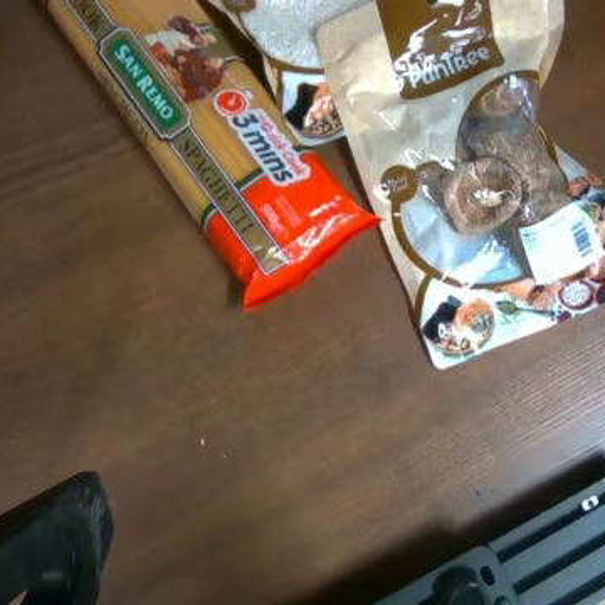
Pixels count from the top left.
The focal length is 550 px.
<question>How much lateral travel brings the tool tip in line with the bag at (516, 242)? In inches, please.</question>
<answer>3.4 inches to the right</answer>
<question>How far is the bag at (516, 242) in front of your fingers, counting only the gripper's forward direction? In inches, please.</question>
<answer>10.3 inches</answer>
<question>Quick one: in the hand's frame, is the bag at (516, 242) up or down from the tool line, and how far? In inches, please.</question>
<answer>1.5 inches down</answer>
